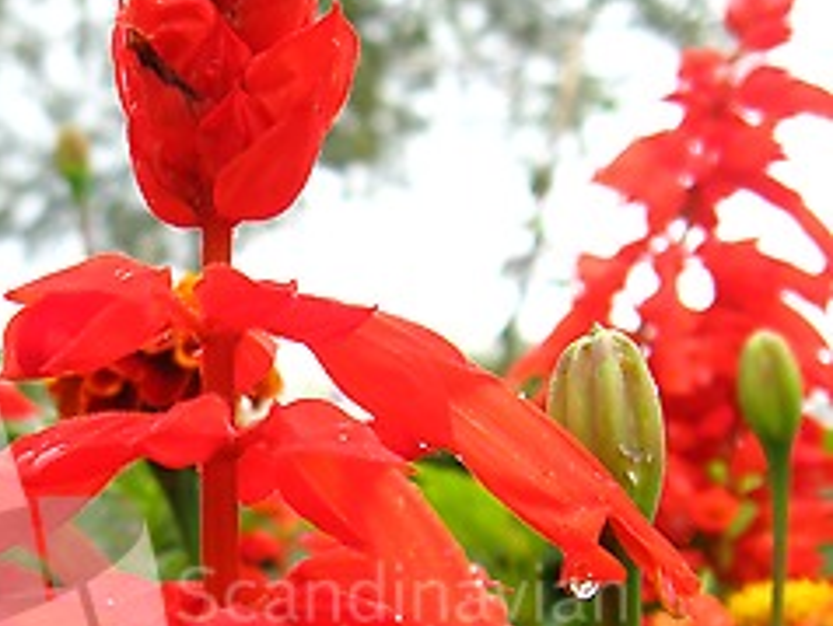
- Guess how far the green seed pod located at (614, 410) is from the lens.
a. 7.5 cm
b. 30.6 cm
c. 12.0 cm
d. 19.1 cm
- b
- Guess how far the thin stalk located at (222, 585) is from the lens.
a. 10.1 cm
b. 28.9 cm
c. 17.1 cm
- b
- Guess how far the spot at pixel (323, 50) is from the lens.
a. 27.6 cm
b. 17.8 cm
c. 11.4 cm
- a
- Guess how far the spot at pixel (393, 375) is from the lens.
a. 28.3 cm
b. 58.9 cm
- a
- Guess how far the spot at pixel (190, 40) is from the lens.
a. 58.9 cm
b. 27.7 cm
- b
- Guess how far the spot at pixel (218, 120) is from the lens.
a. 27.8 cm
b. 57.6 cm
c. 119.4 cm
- a
